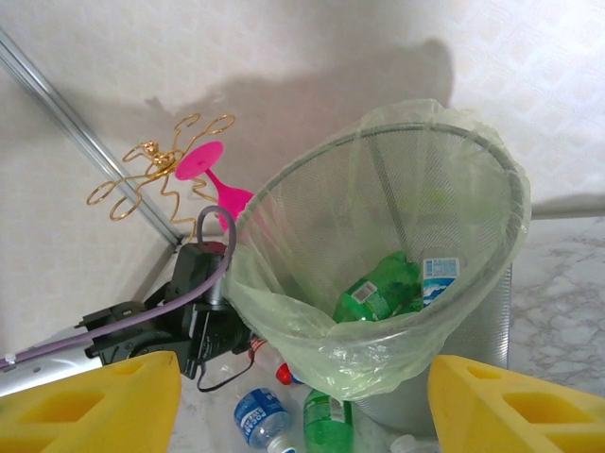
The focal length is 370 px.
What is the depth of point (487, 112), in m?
0.507
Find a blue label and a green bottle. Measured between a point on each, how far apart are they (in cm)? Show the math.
Blue label: pixel (261, 403), depth: about 48.4 cm
Green bottle: pixel (328, 417), depth: about 43.9 cm
Difference across the image: about 8.5 cm
Depth difference = 48.4 - 43.9 = 4.5 cm
Distance = sqrt(difference across the image^2 + depth difference^2) = sqrt(8.5^2 + 4.5^2) = 9.6 cm
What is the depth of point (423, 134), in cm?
38.1
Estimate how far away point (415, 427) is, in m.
0.400
